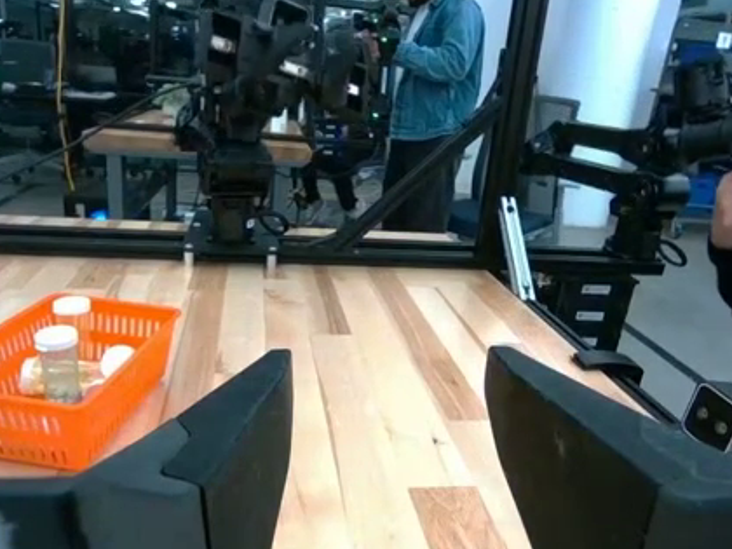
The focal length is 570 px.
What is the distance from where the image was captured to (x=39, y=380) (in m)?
0.373

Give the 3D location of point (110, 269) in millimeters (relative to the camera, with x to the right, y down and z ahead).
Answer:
(-309, -6, 670)

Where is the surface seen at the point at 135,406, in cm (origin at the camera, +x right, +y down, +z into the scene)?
(-16.6, 9.5, 39.8)

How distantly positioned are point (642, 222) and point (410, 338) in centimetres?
49.4

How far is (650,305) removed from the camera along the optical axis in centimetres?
317.9

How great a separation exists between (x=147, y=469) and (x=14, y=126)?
14.056ft

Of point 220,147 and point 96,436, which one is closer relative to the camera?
point 96,436

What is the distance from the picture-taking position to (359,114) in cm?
60.0

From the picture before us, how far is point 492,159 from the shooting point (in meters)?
0.789

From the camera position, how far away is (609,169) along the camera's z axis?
86.0 centimetres

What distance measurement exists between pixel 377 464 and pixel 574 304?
0.589m

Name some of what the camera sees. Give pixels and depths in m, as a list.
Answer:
- table (358, 375): 0.490 m

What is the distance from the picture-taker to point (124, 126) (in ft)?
6.561

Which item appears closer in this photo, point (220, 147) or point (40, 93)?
point (220, 147)

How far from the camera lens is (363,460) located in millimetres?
382

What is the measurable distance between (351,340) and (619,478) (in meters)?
0.492

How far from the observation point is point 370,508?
0.339m

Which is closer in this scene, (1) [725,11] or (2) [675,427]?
(2) [675,427]
